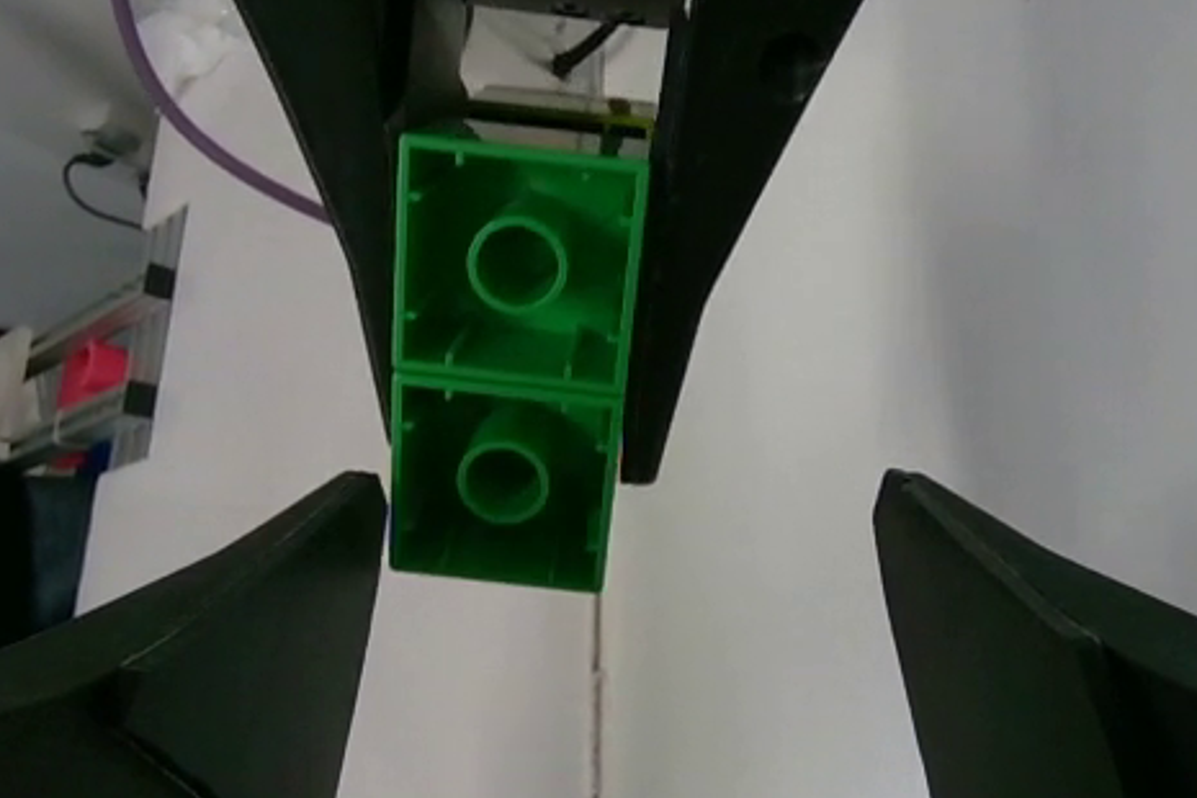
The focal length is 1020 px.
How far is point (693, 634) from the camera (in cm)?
43.5
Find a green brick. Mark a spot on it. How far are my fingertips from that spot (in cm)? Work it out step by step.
Where the fingertips would meet: pixel (627, 500), depth ≈ 14.9 cm
Green brick: pixel (505, 392), depth ≈ 13.8 cm
Ahead = object depth - fingertip depth = 13.8 - 14.9 = -1.1 cm
Right of the fingertips ≈ -1.6 cm
Down from the fingertips ≈ -1.6 cm
Distance = sqrt(ahead^2 + right^2 + down^2) = sqrt((-1.1)^2 + (-1.6)^2 + (-1.6)^2) = 2.5 cm
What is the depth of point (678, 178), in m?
0.131
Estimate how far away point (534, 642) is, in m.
0.492
